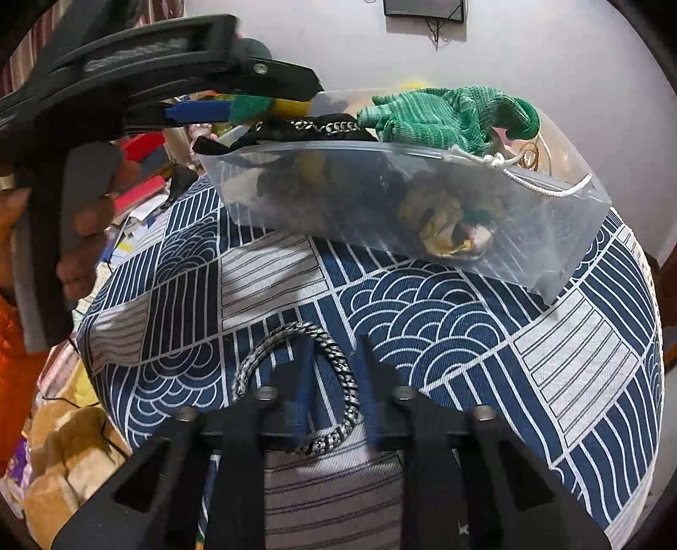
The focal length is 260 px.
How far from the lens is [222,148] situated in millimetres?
135

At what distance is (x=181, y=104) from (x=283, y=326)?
0.164 meters

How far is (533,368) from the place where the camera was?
9.2cm

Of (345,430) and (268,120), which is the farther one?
(268,120)

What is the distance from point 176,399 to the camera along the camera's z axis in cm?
11.8

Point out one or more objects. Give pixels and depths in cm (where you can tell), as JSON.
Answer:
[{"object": "metal chain bracelet", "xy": [348, 383]}, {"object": "table", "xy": [466, 305], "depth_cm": 12.2}]

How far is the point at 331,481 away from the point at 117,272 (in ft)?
0.933

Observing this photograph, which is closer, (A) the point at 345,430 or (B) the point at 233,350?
(A) the point at 345,430

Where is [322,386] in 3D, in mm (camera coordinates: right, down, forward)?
(-4, 47, 112)

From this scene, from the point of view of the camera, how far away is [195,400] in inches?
4.60

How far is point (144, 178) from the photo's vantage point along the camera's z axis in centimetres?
81.4

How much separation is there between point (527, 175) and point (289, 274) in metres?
0.138

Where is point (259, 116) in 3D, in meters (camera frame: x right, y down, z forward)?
(-0.042, -0.096, 0.128)

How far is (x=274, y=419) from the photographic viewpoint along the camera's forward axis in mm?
73

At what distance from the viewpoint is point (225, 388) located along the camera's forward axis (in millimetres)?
120

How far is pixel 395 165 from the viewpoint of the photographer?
0.104 m
